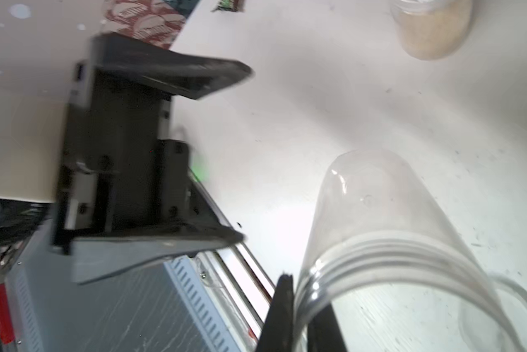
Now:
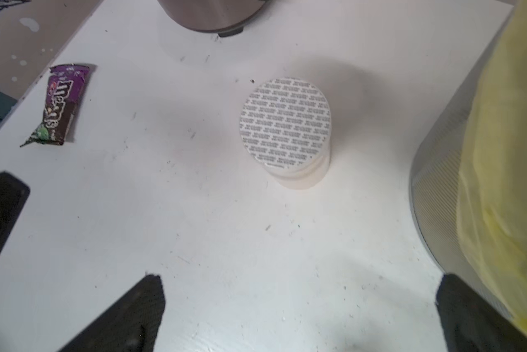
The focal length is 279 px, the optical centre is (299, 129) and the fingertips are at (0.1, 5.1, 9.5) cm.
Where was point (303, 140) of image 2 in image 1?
out of view
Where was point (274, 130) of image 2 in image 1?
out of view
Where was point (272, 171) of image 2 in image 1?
[406, 7]
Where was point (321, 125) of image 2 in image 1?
out of view
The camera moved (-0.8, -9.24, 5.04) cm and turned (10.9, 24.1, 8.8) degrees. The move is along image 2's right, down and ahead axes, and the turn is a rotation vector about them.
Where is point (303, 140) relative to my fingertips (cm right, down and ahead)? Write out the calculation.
Match in image 1: out of view, so can't triangulate
Estimated depth ≈ 24.2 cm
Right of the camera = (x - centre x) × depth / focal length = (303 - 299) × 24.2 / 279 = 0.3 cm
Down from the camera = (y - centre y) × depth / focal length = (140 - 129) × 24.2 / 279 = 1.0 cm
From the fingertips = (right, down, depth) - fingertips = (0.3, 1.0, 24.2) - (0.1, 5.1, 9.5) = (0.2, -4.1, 14.7) cm
Between the fingers? no
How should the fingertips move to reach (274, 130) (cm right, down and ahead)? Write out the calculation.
Match in image 1: out of view, so can't triangulate
Estimated depth ≈ 24.8 cm
Right of the camera = (x - centre x) × depth / focal length = (274 - 299) × 24.8 / 279 = -2.2 cm
Down from the camera = (y - centre y) × depth / focal length = (130 - 129) × 24.8 / 279 = 0.1 cm
From the fingertips = (right, down, depth) - fingertips = (-2.2, 0.1, 24.8) - (0.1, 5.1, 9.5) = (-2.3, -5.0, 15.3) cm
Between the fingers? no
